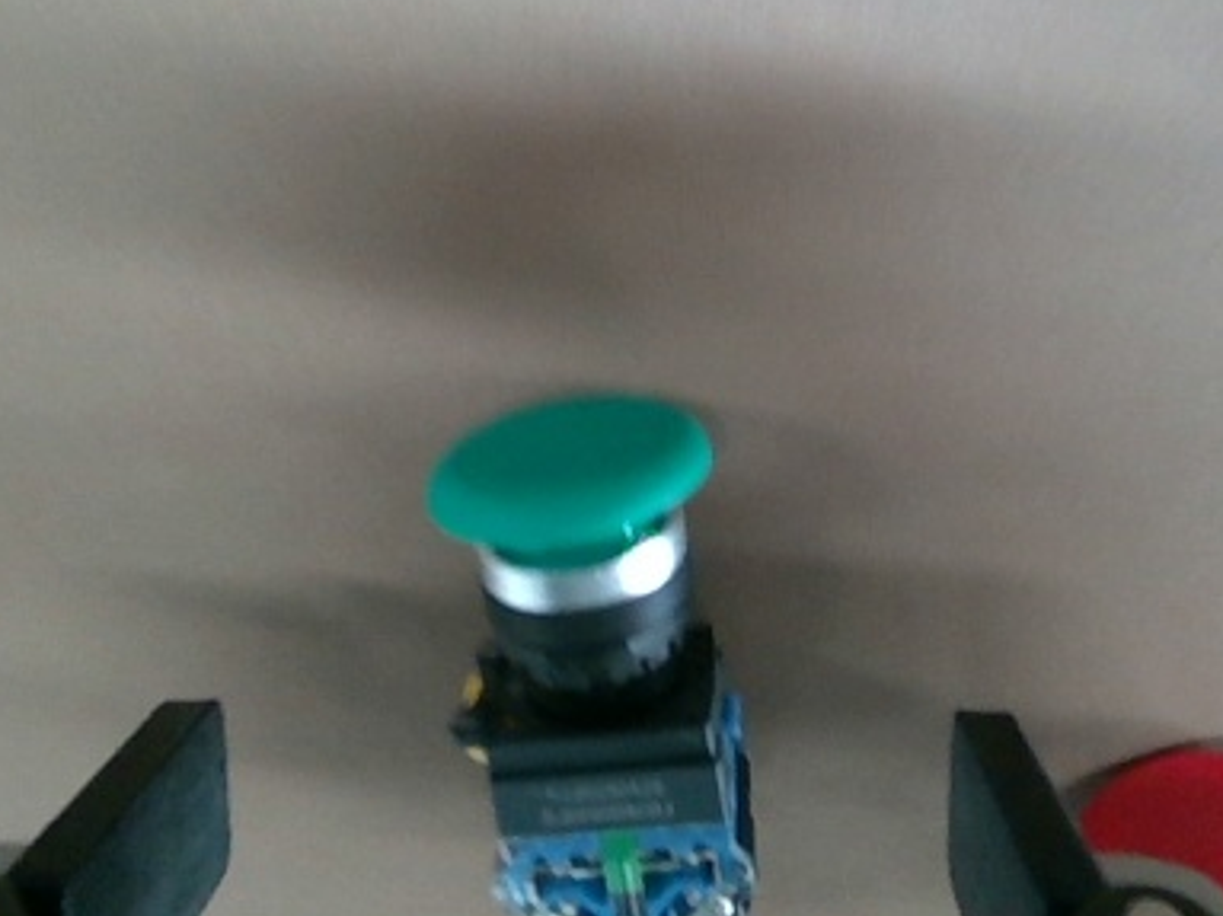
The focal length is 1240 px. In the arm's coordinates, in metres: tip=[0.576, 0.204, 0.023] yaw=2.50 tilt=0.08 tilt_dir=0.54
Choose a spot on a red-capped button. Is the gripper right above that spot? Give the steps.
Red-capped button: at (1218, 837)
Where the gripper would land: (601, 735)
Offset right in the image ≈ 0.088 m
Offset up in the image ≈ -0.023 m
Image right, in the arm's axes = (cos(yaw), sin(yaw)) = (cos(2.50), sin(2.50)) = (-0.801, 0.598)
Image up, in the arm's axes = (-sin(yaw), cos(yaw)) = (-0.598, -0.801)
Move = offset right × image right + offset up × image up = 0.088 × (-0.801, 0.598) + (-0.023) × (-0.598, -0.801) = (-0.057, 0.071) m
Target = tip + move = (0.576, 0.204) + (-0.057, 0.071) = (0.519, 0.275) m
Length of the move = √((-0.057)² + 0.071²) = 0.091 m
Lined up (within 0.02 m)? 0.091 ≥ 0.02, so no
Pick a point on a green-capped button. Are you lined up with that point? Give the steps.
Green-capped button: at (573, 470)
Where the gripper would land: (601, 735)
Offset right in the image ≈ -0.003 m
Offset up in the image ≈ 0.036 m
Image right, in the arm's axes = (cos(yaw), sin(yaw)) = (cos(2.50), sin(2.50)) = (-0.801, 0.598)
Image up, in the arm's axes = (-sin(yaw), cos(yaw)) = (-0.598, -0.801)
Move = offset right × image right + offset up × image up = -0.003 × (-0.801, 0.598) + 0.036 × (-0.598, -0.801) = (-0.019, -0.031) m
Target = tip + move = (0.576, 0.204) + (-0.019, -0.031) = (0.557, 0.173) m
Length of the move = √((-0.019)² + (-0.031)²) = 0.036 m
Lined up (within 0.02 m)? 0.036 ≥ 0.02, so no
